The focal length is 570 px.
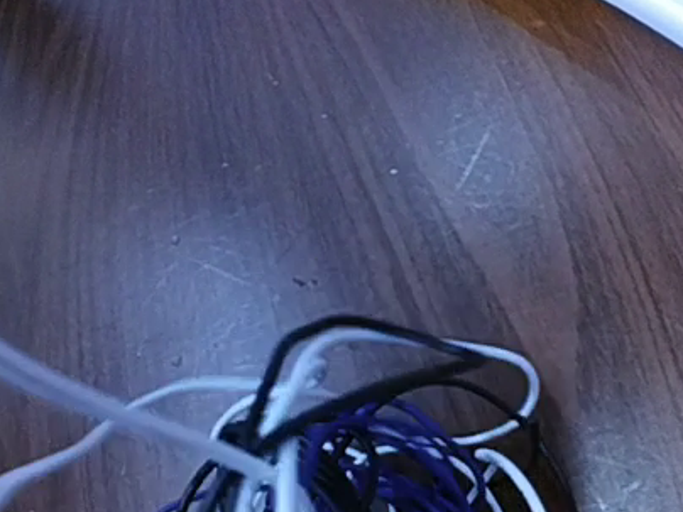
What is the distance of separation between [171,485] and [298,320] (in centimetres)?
6.5

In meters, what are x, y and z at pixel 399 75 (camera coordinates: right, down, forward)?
(0.019, -0.061, 0.187)

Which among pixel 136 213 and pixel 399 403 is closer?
pixel 399 403

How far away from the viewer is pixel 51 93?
0.871 feet

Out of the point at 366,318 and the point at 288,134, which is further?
the point at 288,134

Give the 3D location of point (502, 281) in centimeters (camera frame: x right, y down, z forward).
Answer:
(4.3, 0.7, 14.9)

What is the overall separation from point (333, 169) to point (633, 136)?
0.09 metres

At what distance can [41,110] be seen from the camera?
0.863ft

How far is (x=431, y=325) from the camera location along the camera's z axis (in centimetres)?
15.1

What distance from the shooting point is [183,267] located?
18.8 centimetres

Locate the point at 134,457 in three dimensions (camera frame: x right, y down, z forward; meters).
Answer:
(-0.067, 0.064, 0.169)

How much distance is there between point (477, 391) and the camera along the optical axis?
139 mm

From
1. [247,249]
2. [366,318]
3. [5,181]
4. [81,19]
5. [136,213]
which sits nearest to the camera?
[366,318]

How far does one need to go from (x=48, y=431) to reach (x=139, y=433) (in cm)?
4.8

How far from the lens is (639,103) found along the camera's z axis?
0.15 metres

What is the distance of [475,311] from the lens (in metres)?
0.15

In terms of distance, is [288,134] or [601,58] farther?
[288,134]

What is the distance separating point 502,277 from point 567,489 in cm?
5.8

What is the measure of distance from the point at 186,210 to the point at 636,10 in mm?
158

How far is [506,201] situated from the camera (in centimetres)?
15.7

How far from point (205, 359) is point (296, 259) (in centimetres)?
4.2

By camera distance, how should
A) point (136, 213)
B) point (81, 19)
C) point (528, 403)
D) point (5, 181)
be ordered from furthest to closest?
point (81, 19) → point (5, 181) → point (136, 213) → point (528, 403)

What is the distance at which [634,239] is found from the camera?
0.459 ft
